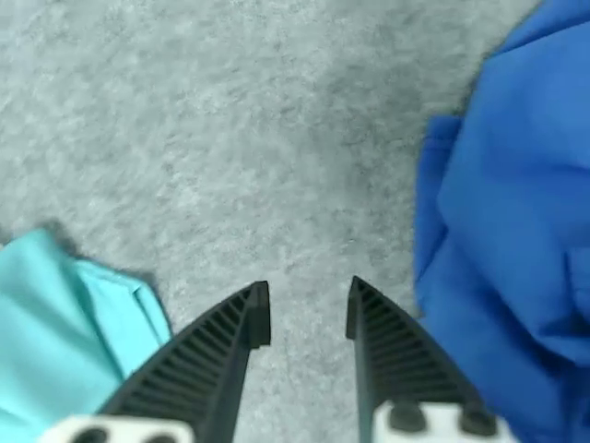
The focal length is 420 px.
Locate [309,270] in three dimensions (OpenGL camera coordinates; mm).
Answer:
(9, -26, -226)

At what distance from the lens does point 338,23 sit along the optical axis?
22.1 centimetres

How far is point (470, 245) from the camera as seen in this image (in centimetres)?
19.1

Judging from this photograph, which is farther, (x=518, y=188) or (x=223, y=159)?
(x=223, y=159)

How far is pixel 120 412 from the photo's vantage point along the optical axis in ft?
0.257

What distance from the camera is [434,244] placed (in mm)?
213

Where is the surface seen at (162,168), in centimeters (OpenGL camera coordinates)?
(-7.3, 3.0, -23.1)

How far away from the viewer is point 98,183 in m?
0.234

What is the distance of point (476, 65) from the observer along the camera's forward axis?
8.46 inches

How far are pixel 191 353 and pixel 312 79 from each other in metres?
0.169

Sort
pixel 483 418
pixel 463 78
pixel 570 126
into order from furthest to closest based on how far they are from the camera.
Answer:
pixel 463 78
pixel 570 126
pixel 483 418

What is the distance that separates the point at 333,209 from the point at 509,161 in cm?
8.6

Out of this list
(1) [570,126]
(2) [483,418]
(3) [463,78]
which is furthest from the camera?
(3) [463,78]

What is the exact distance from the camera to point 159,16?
0.230 metres

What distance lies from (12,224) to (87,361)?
0.301ft

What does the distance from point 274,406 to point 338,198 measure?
0.120 meters

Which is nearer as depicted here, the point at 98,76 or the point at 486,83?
the point at 486,83

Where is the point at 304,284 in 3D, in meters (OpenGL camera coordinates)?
(0.006, -0.034, -0.226)

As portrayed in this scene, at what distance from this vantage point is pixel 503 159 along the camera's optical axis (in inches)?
7.43

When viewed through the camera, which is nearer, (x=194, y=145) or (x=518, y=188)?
(x=518, y=188)

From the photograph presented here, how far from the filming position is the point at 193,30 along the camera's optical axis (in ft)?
0.749

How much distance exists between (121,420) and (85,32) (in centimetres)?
22.9

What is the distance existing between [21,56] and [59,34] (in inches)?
1.03
